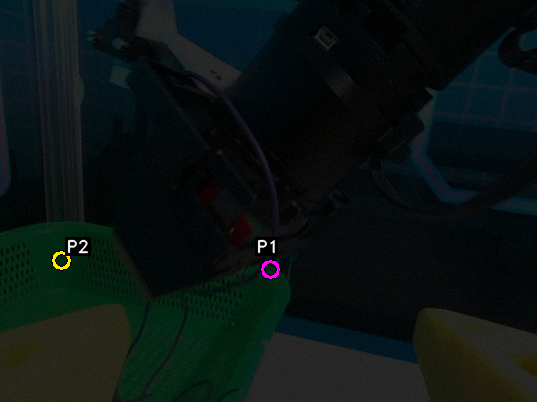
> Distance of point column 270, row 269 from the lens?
41.5 cm
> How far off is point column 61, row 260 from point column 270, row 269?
30.4 cm
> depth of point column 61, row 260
47.8 cm
